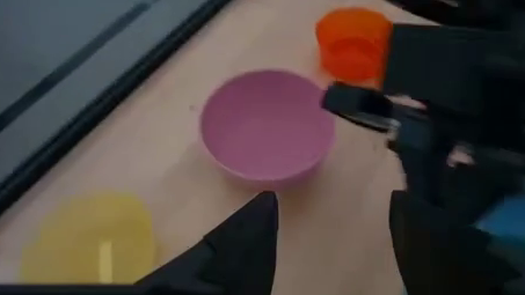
To grab the pink bowl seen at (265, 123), do I steer left or right?
Answer: left
After a 90 centimeters push forward along its pointing axis, is the end effector still shy of the pink bowl? Reply YES or NO.
Answer: NO.
